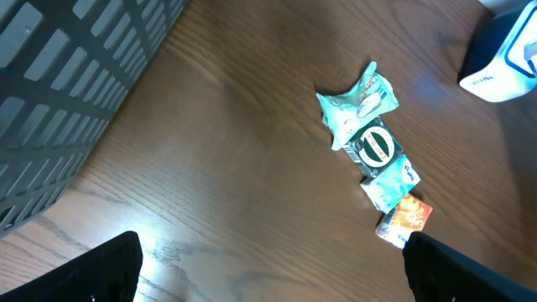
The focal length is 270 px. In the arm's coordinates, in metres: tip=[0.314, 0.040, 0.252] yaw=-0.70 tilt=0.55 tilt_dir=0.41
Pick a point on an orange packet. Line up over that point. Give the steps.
Orange packet: pixel (405, 221)
Going straight down, the gripper lands at: (215, 183)
Offset right in the picture ≈ 0.262 m
Offset up in the picture ≈ -0.053 m
Picture right, in the arm's axes = (cos(yaw), sin(yaw)) = (cos(-0.70), sin(-0.70)) = (0.765, -0.644)
Picture up, in the arm's axes = (-sin(yaw), cos(yaw)) = (0.644, 0.765)
Move = offset right × picture right + offset up × picture up = 0.262 × (0.765, -0.644) + (-0.053) × (0.644, 0.765) = (0.166, -0.209) m
Goal = tip + move = (0.314, 0.040) + (0.166, -0.209) = (0.480, -0.169) m
Length of the move = √(0.166² + (-0.209)²) = 0.267 m
Lined up before moving (within 0.02 m)? 0.267 ≥ 0.02, so no
